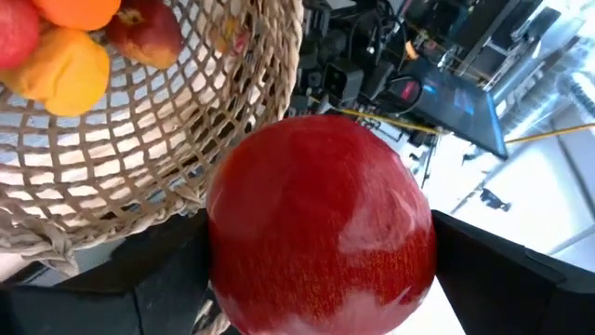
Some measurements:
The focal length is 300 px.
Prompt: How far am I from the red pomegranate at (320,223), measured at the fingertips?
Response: My estimate: 29 millimetres.

